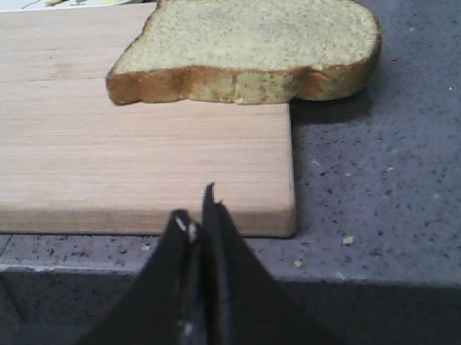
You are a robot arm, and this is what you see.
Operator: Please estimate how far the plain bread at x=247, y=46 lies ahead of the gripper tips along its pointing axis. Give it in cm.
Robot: Looks like 16 cm.
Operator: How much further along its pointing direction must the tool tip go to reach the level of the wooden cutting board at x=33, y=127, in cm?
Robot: Looks like 13 cm.
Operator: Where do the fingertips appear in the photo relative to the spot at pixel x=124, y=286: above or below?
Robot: The fingertips appear above the spot at pixel x=124, y=286 in the photo.
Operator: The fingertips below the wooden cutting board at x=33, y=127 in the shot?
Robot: Yes.
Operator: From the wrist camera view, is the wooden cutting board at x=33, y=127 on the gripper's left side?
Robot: yes
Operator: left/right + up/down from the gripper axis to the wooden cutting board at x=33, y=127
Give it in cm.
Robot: Go 9 cm left and 2 cm down.
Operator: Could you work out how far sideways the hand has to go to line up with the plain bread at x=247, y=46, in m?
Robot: 0.03 m right.
